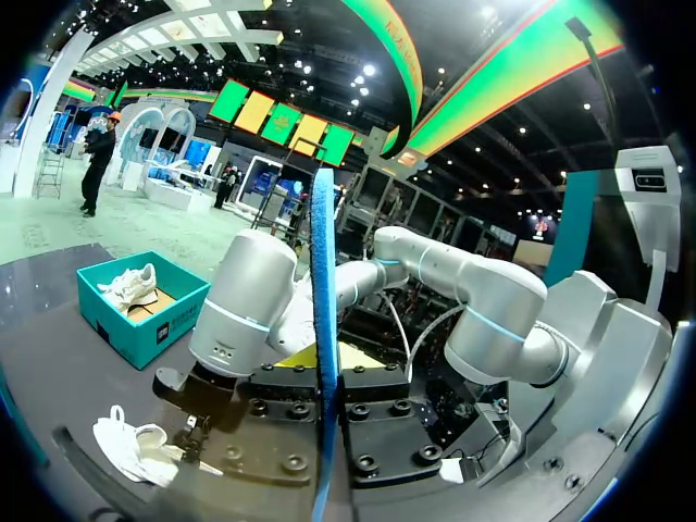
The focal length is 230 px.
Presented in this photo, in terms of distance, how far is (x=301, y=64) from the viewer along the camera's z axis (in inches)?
163.66

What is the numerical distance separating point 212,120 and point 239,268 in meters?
7.431

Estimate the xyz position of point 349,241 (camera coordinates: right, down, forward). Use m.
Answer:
(0.095, -0.188, 2.343)

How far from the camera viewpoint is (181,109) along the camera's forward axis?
11.157ft

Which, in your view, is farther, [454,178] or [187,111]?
[454,178]

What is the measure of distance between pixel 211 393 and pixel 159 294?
2.192 ft

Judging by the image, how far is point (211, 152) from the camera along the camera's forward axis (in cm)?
526.1

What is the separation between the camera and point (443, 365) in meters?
2.689

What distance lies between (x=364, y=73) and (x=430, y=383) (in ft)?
19.189

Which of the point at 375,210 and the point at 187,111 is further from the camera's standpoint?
the point at 187,111

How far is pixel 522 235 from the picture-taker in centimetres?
563.9

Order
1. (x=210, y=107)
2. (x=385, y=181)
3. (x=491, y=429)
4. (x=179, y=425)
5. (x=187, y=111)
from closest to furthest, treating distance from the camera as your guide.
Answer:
(x=179, y=425) < (x=491, y=429) < (x=385, y=181) < (x=187, y=111) < (x=210, y=107)

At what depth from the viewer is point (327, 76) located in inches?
174.93

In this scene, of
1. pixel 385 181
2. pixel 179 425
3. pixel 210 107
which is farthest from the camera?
pixel 210 107

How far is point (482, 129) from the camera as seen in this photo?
12.762 feet

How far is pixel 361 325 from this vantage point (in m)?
2.707

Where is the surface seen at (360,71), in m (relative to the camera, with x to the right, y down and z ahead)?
(0.454, -4.251, 3.869)

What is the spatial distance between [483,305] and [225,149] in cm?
741.9

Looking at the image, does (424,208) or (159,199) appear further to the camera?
(159,199)

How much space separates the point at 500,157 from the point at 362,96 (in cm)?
385.7

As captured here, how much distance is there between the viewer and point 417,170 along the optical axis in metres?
5.917

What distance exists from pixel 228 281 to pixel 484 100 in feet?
14.744

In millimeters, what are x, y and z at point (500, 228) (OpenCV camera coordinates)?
(4870, -957, 5719)
